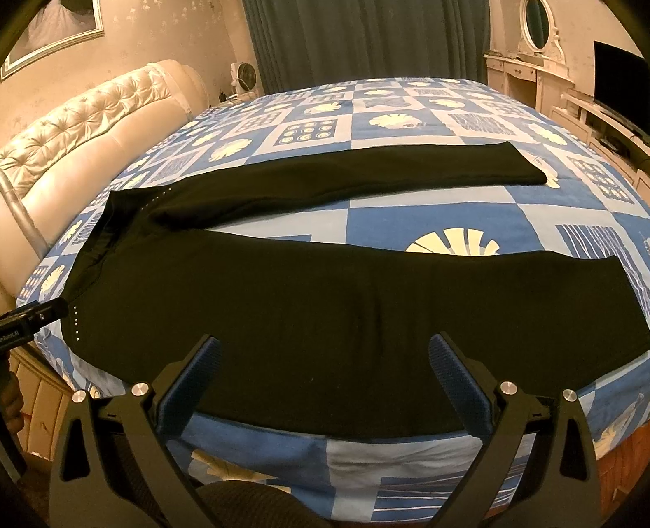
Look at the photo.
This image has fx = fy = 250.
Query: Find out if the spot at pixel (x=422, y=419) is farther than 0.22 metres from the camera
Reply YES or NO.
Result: NO
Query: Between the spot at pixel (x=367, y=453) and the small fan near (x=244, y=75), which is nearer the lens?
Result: the spot at pixel (x=367, y=453)
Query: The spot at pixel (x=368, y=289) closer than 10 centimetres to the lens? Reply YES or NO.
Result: NO
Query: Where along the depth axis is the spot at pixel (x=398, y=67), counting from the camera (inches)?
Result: 80.3 inches
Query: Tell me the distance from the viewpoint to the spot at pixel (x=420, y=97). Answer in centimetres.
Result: 71.2 centimetres
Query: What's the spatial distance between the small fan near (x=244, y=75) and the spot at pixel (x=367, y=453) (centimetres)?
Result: 296.5 centimetres
